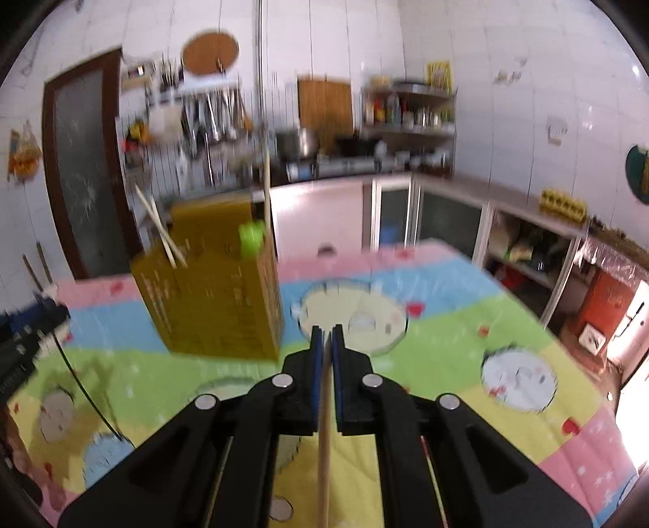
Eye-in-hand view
Operator: I want to know how far the surface at (480, 325) is from the camera. Give it in feet.
Robot: roughly 0.9 feet
Operator: I want to know how far the surface at (275, 334) is from the camera. Give it in feet.
Robot: roughly 0.9 feet
Operator: I want to know how far the surface at (117, 269) is from the camera. Give it in feet.
Robot: roughly 4.2 feet
Operator: I want to know how far the surface at (484, 151) is from the camera. Give it in feet.
Robot: roughly 4.6 feet
